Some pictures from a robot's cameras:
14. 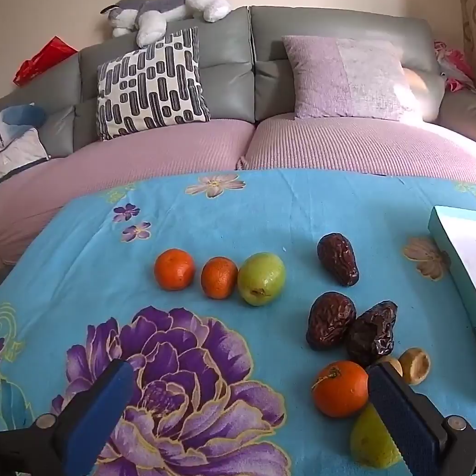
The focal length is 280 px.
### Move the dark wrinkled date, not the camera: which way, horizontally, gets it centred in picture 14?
Left

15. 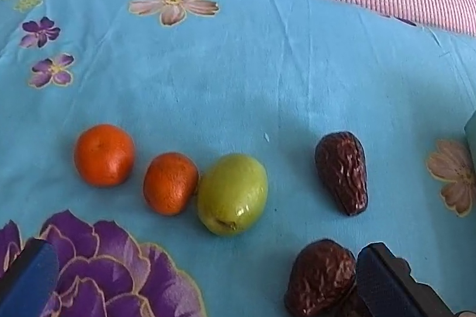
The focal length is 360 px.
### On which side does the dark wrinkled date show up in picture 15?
Right

